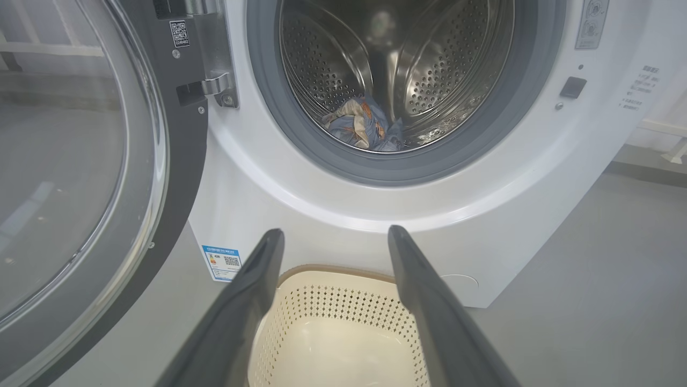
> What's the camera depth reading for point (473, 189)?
About 0.381 metres from the camera.
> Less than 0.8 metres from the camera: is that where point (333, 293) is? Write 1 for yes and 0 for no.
1
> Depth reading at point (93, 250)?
Approximately 0.204 metres.
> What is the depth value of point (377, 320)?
Depth: 0.505 metres.
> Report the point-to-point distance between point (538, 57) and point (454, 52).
It's about 0.367 metres.
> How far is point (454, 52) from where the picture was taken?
Its depth is about 0.592 metres.
